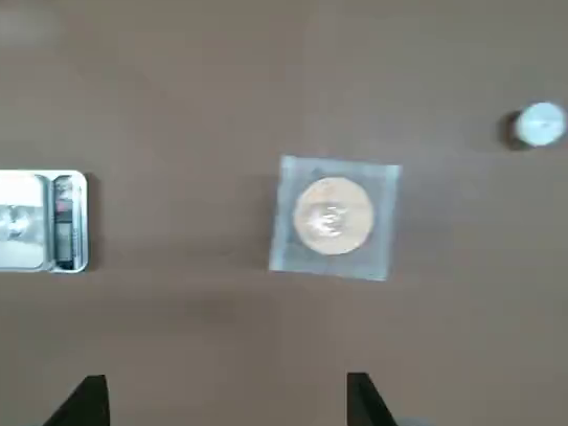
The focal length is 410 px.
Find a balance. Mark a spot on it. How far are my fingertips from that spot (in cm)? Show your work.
Where the fingertips would meet: at (231, 376), depth ≈ 15.6 cm
Balance: at (65, 221), depth ≈ 58.3 cm
Forward = object depth - fingertip depth = 58.3 - 15.6 = 42.7 cm
Right of the fingertips ≈ -26.3 cm
Down from the fingertips ≈ -7.3 cm
Total distance = √(forward² + right² + down²) = √(42.7² + (-26.3)² + (-7.3)²) = 50.7 cm
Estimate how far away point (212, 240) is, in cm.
58.1
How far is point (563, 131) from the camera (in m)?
0.512
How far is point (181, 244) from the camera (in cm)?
58.8
